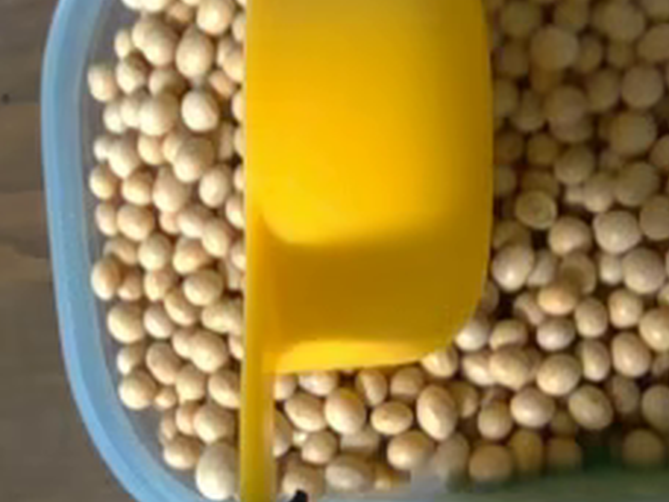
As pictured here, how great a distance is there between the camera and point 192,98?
0.526 ft

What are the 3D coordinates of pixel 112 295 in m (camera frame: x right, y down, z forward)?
(-0.039, 0.008, 0.163)

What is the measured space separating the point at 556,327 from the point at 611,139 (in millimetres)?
30

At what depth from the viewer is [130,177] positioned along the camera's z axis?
0.16 m

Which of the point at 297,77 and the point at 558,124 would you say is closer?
the point at 297,77

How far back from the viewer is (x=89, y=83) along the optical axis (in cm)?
16.5

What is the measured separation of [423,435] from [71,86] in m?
0.09

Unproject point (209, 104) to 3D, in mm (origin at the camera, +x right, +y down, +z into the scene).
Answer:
(-21, -25, 160)

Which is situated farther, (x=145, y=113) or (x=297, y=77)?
(x=145, y=113)

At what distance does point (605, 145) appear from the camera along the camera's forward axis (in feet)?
0.51

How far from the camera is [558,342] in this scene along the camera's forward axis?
152 millimetres

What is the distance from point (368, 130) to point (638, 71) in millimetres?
57

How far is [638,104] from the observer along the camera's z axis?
5.97 inches

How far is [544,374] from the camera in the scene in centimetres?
15.1

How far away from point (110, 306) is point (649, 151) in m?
0.09

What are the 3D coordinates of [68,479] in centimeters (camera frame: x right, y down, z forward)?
(-7.5, 6.5, 26.1)

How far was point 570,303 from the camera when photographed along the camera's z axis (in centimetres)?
15.2

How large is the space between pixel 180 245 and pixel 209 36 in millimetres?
36

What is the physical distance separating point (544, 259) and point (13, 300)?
172 mm

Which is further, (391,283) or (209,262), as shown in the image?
(209,262)

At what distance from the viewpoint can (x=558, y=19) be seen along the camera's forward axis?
153mm
